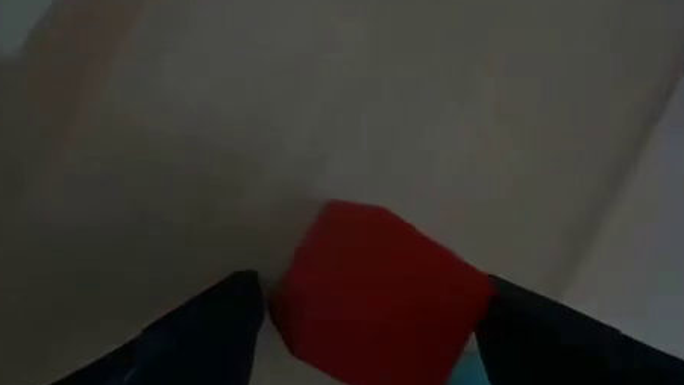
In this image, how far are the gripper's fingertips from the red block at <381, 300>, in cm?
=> about 2.3 cm
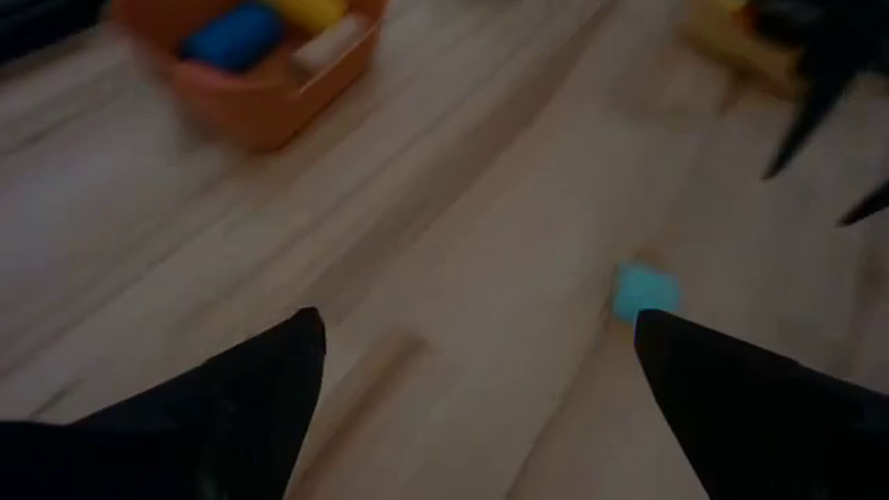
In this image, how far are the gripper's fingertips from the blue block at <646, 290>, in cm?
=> about 17.2 cm
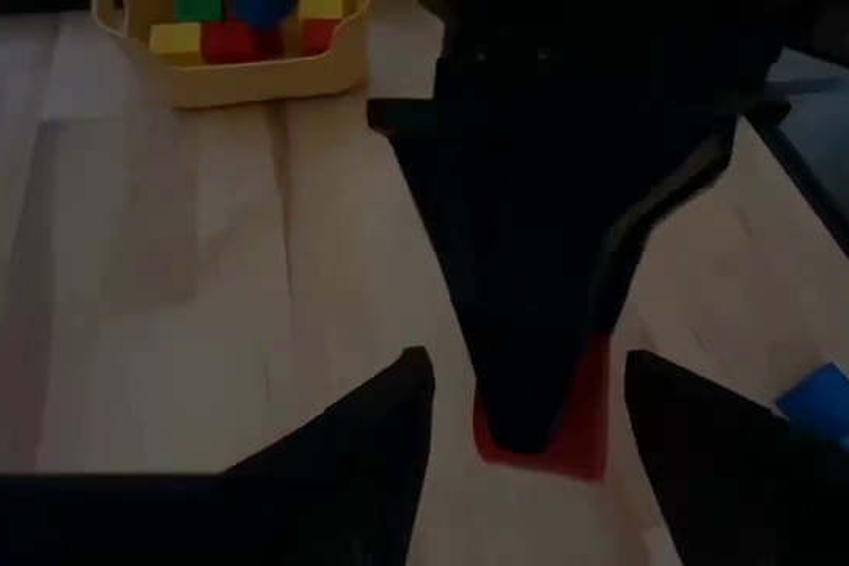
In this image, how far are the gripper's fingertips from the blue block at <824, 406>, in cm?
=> about 20.5 cm
